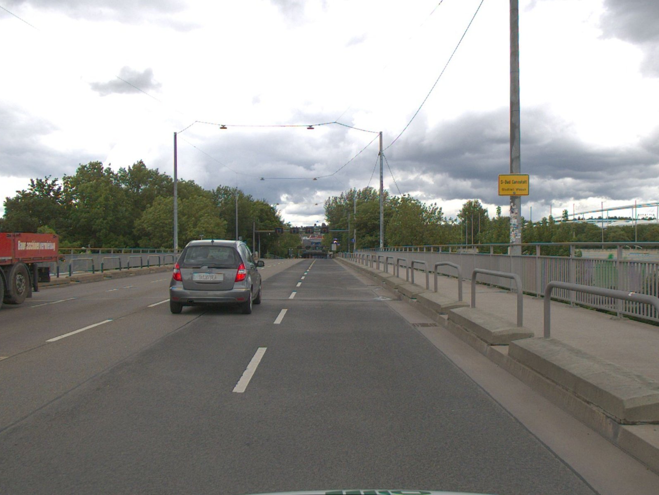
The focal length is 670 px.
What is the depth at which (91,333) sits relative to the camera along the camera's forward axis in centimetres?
1089

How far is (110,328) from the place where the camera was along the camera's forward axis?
37.8 ft

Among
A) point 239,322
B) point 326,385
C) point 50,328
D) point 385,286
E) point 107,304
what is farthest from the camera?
point 385,286

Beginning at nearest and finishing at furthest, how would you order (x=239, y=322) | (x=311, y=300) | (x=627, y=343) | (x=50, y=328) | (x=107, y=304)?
1. (x=627, y=343)
2. (x=50, y=328)
3. (x=239, y=322)
4. (x=107, y=304)
5. (x=311, y=300)

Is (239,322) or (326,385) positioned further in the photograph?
(239,322)

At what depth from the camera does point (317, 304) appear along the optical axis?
17018 millimetres

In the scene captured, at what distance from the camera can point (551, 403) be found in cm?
638

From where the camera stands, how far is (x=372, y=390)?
22.9 feet

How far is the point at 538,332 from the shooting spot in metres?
9.29

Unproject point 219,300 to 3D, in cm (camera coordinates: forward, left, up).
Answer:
(1348, 222, -103)

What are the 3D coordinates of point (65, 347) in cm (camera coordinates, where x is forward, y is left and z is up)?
(949, 373, -134)

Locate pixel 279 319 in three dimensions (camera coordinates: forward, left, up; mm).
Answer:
(13258, 996, -1369)

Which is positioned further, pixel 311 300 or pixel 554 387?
pixel 311 300

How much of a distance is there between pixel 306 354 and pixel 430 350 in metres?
1.80

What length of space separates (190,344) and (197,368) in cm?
194

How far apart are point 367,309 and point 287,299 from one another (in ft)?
10.7

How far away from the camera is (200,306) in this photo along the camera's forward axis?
1382 cm

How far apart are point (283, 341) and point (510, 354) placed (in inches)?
143

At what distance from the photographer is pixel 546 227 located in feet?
205

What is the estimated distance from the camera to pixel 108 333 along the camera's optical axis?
11017 mm

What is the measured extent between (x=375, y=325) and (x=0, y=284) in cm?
911

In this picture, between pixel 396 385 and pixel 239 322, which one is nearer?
pixel 396 385

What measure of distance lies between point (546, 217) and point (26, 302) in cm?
5377
